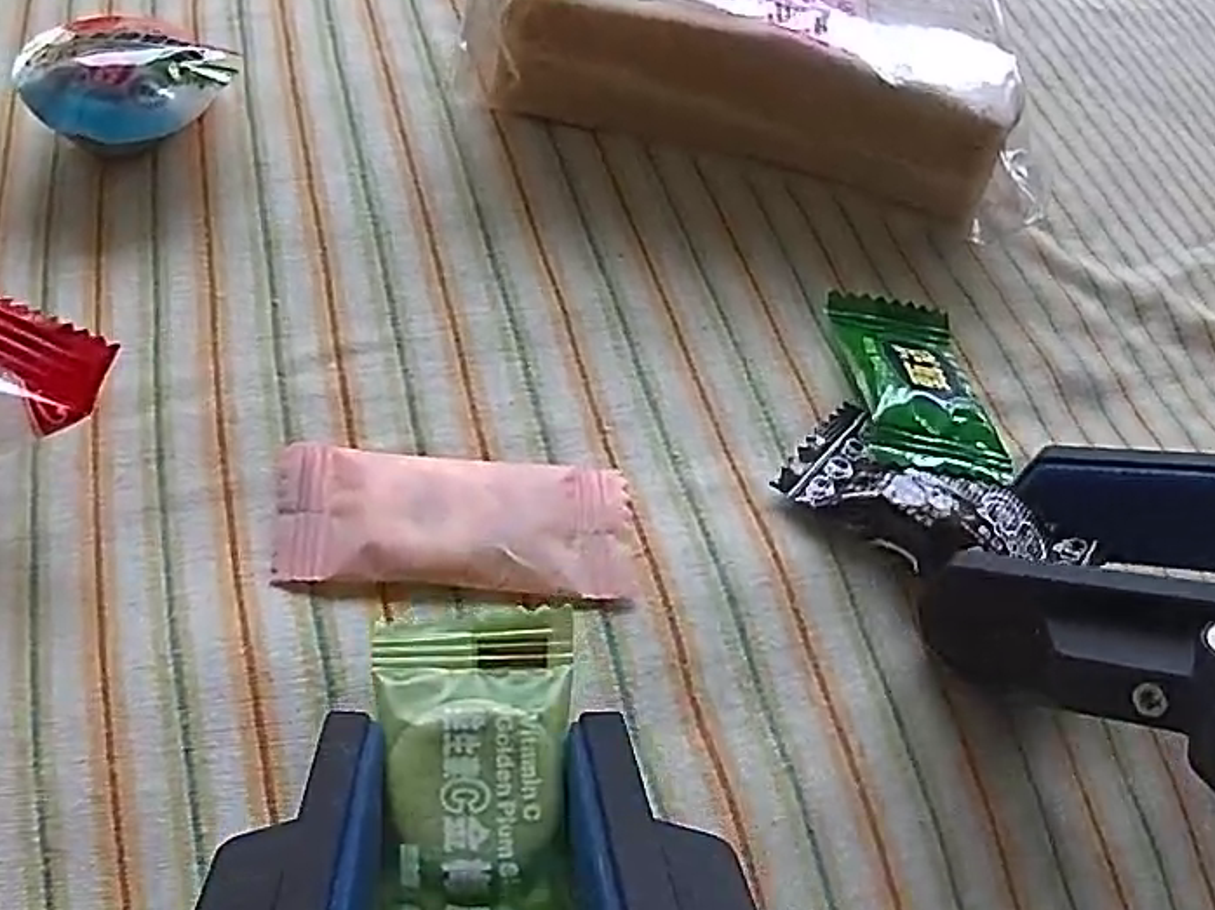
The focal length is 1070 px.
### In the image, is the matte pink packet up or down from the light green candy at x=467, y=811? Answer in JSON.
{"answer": "up"}

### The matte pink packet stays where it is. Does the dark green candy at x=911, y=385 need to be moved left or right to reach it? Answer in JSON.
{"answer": "left"}

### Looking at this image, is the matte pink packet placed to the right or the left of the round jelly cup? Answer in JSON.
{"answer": "right"}

